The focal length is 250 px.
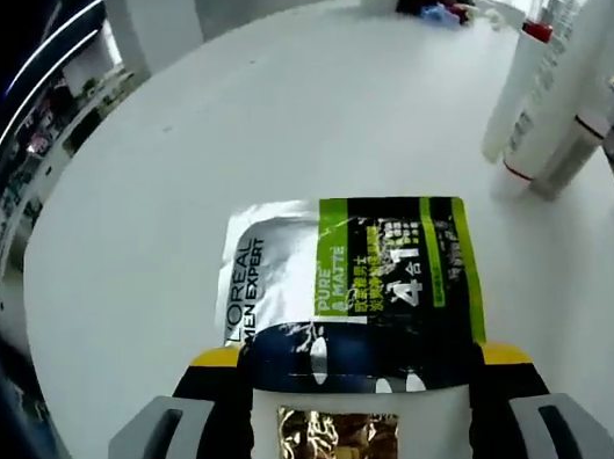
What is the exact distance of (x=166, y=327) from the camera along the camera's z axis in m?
0.141

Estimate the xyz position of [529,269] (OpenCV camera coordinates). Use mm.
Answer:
(142, 25, 109)

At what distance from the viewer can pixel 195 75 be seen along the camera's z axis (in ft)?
1.344

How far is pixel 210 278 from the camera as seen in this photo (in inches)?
6.02

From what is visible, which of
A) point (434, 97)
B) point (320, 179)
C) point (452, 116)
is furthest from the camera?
point (434, 97)

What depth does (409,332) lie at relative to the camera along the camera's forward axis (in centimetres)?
11.2

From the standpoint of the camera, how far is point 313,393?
0.107 metres

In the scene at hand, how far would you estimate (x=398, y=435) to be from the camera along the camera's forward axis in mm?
85

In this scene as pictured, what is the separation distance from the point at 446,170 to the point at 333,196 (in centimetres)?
9.0

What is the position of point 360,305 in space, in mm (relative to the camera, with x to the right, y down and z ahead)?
(28, 41, 125)

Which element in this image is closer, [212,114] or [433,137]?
[433,137]

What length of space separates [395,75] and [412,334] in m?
0.300

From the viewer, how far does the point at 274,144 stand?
21.0cm

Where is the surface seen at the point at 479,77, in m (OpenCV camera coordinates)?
(0.246, -0.242, 0.251)

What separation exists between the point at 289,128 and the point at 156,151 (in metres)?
0.185

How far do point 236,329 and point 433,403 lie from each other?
0.117 metres

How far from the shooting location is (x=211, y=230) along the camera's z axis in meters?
0.173

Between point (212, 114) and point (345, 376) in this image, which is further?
point (212, 114)

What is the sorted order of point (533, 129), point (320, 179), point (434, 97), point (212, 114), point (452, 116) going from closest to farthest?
point (533, 129) < point (320, 179) < point (452, 116) < point (434, 97) < point (212, 114)

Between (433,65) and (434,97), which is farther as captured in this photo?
(433,65)

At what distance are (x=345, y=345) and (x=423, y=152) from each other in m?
0.156

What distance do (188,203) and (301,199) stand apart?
0.333 ft

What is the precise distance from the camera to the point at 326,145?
0.196 m
